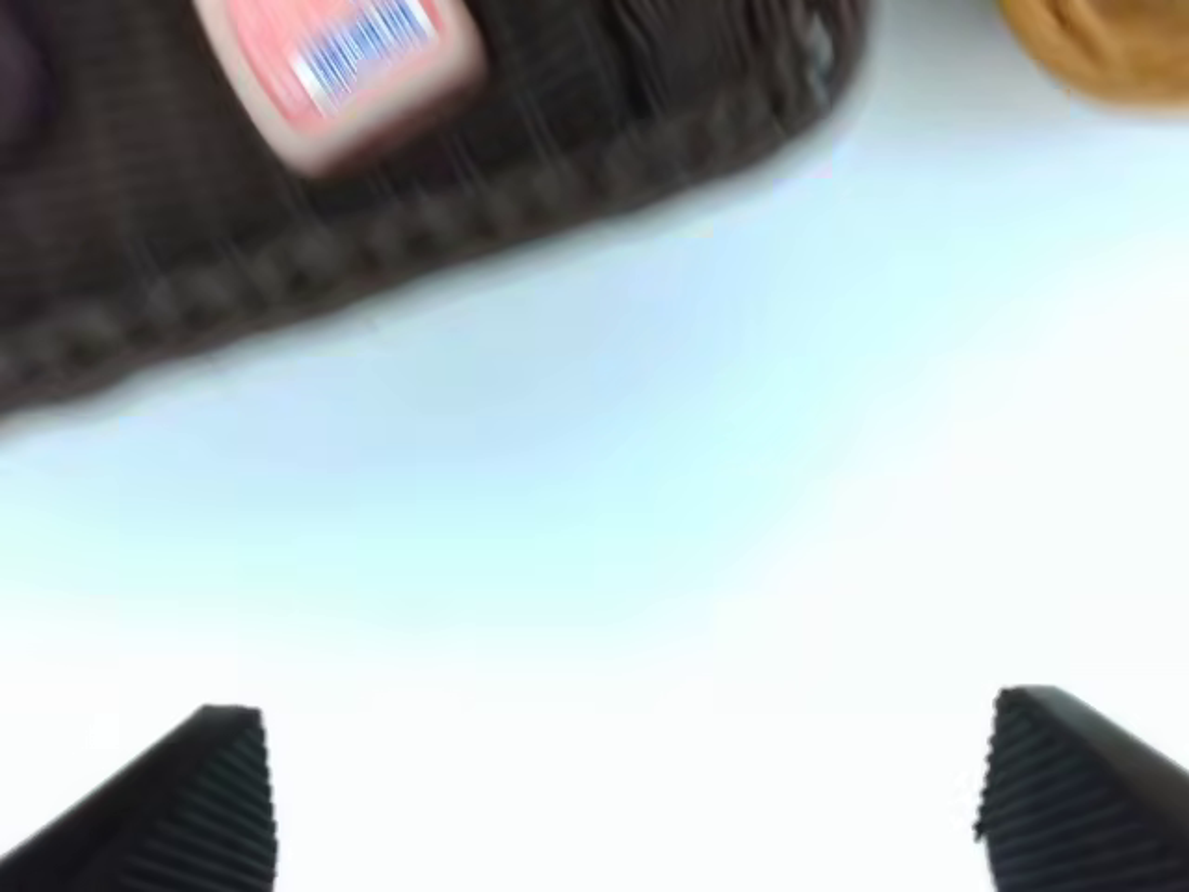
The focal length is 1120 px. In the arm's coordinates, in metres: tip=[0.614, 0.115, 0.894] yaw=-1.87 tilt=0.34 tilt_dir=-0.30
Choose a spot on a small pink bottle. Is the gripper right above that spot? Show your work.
Small pink bottle: at (337, 78)
Where the gripper would land: (615, 527)
Error right in the image ≈ -0.061 m
Error up in the image ≈ 0.105 m
Image right, in the arm's axes = (cos(yaw), sin(yaw)) = (cos(-1.87), sin(-1.87)) = (-0.295, -0.956)
Image up, in the arm's axes = (-sin(yaw), cos(yaw)) = (0.956, -0.295)
Move = error right · image right + error up · image up = -0.061 · (-0.295, -0.956) + 0.105 · (0.956, -0.295) = (0.118, 0.027) m
Goal = tip + move = (0.614, 0.115) + (0.118, 0.027) = (0.732, 0.142) m
Length of the move = √(0.118² + 0.027²) = 0.121 m
Lined up (within 0.02 m)? 0.121 ≥ 0.02, so no
